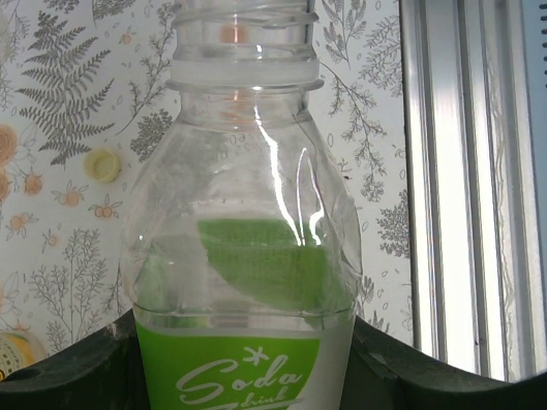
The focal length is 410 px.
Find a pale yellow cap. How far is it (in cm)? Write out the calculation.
Pixel: (102, 164)
Edge pixels: (94, 180), (110, 149)
Span in pixels = sqrt((110 - 94)**2 + (180 - 149)**2) = 35 px
Real span ~ 3.1 cm
Distance from the camera = focal length * real span / span in pixels = 410 * 3.1 / 35 = 36.3 cm
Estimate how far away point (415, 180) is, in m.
0.32
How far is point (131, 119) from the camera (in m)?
0.36
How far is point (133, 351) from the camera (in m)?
0.10
